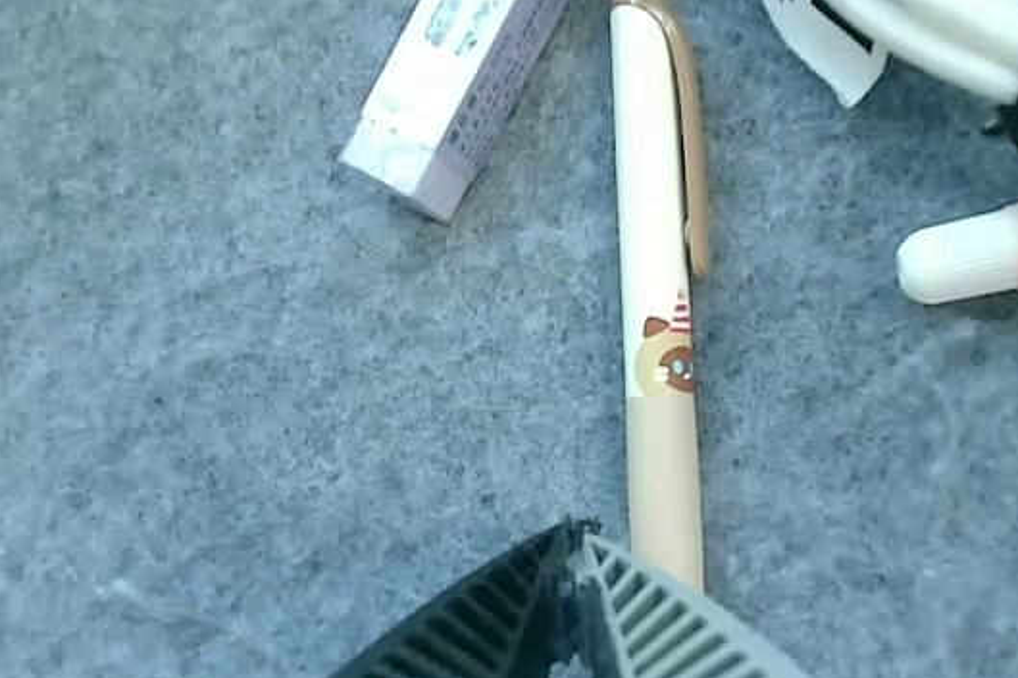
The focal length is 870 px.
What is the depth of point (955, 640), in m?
0.125
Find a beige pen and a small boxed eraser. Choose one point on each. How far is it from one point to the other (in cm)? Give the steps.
Beige pen: pixel (659, 318), depth: about 13.4 cm
Small boxed eraser: pixel (468, 64), depth: about 13.9 cm
Difference across the image: about 5.1 cm
Depth difference = 13.9 - 13.4 = 0.5 cm
Distance = sqrt(difference across the image^2 + depth difference^2) = sqrt(5.1^2 + 0.5^2) = 5.1 cm
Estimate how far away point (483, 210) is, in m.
0.151
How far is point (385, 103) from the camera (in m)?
0.142
